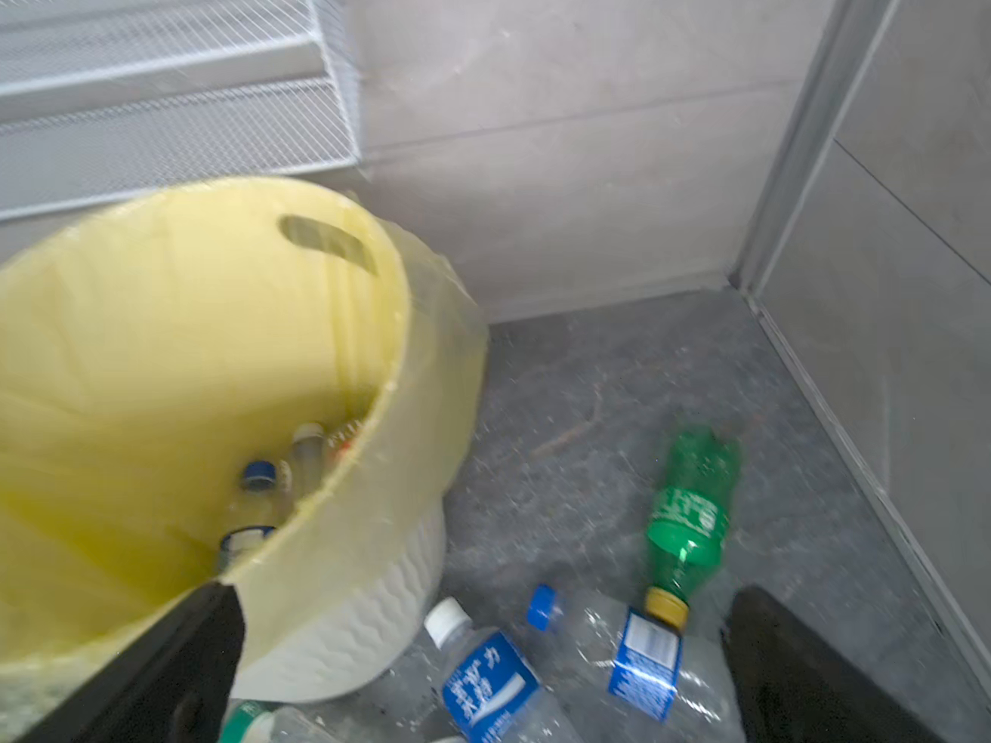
Splitting the photo down the middle, which half would be wrong to throw away if the part of the translucent yellow bag at (229, 312) is needed, right or left?
Left

If the hand sits mid-frame, which side of it, right or left, has more room to spare because of the translucent yellow bag at (229, 312)?
Right

Would the green bottle at (703, 463) survive a crop that discards everything to the left of the gripper?
Yes

If the arm adds an item to the right end of the row formed by the green bottle at (703, 463) and the blue cap at (541, 605), which one does it go next to, the green bottle at (703, 463) or the blue cap at (541, 605)?
The green bottle

In a y-up frame laid over the photo, is the y component of the offset vector from the green bottle at (703, 463) toward the blue cap at (541, 605) negative or positive?
Negative

